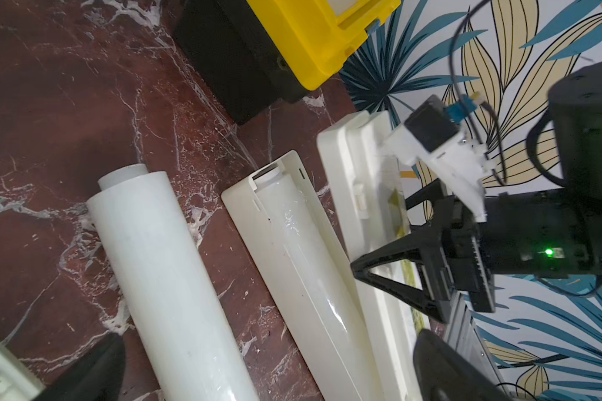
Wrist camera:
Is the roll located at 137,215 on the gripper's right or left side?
I'm going with left.
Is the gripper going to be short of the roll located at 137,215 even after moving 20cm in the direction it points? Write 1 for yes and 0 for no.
0
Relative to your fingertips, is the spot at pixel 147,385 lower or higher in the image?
The spot at pixel 147,385 is lower in the image.
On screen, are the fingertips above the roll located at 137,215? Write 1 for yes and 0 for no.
0.
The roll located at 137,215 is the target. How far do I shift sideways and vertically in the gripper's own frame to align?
Move 10.2cm left and 4.0cm down.
